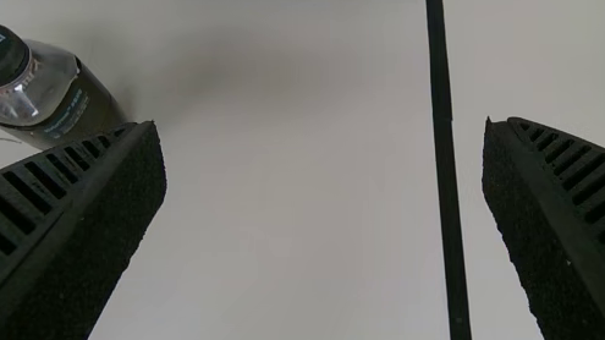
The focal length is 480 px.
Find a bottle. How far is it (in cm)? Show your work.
Position in the image: (32, 87)
Endpoints: (15, 136), (59, 49)
Size in the image = sqrt((59 - 15)**2 + (136 - 49)**2) = 97 px
True size ~ 6.9 cm
Distance = focal length * true size / size in the image = 480 * 6.9 / 97 = 34.1 cm
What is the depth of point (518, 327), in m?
0.40
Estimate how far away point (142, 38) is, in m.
0.50
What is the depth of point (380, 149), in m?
0.46
